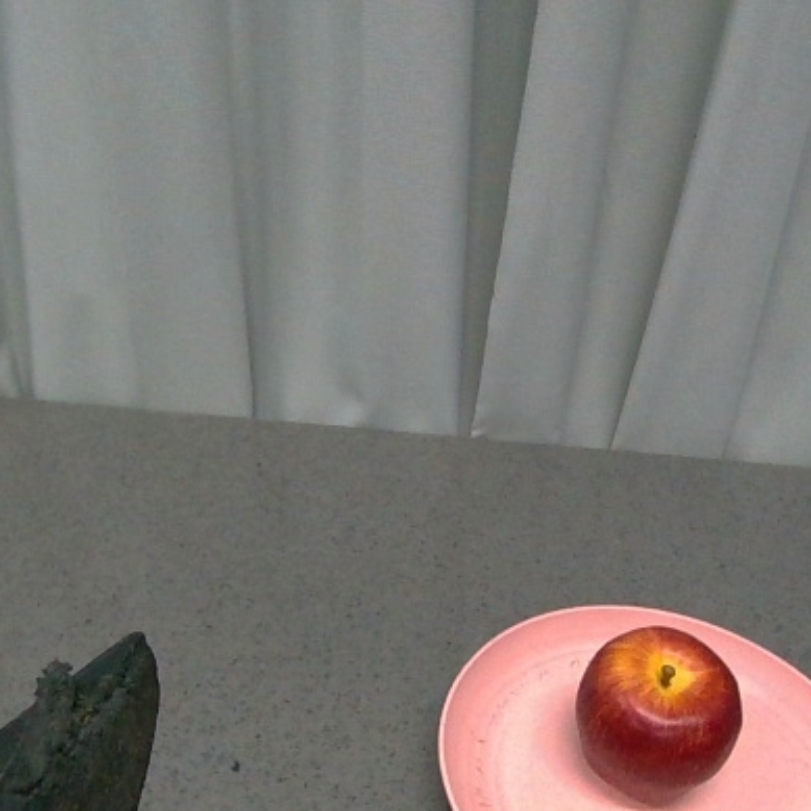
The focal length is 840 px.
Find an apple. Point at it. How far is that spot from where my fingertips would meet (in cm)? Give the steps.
Where the fingertips would meet: at (504, 664), depth ≈ 10.2 cm
Apple: at (659, 697), depth ≈ 39.5 cm
Forward = object depth − fingertip depth = 39.5 − 10.2 = 29.3 cm
Right of the fingertips ≈ 10.4 cm
Down from the fingertips ≈ 6.9 cm
Straight-line distance = √(forward² + right² + down²) = √(29.3² + 10.4² + 6.9²) = 31.8 cm
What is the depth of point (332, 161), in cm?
63.9
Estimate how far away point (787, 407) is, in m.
0.72
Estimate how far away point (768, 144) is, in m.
0.60
